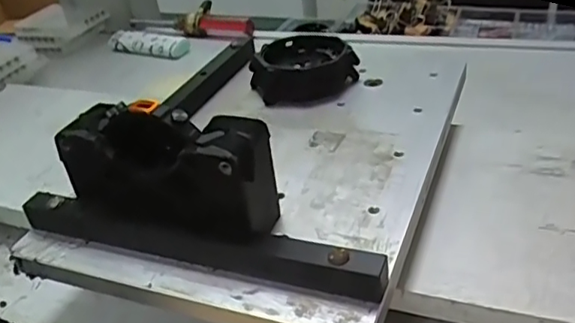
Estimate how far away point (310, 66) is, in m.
0.30
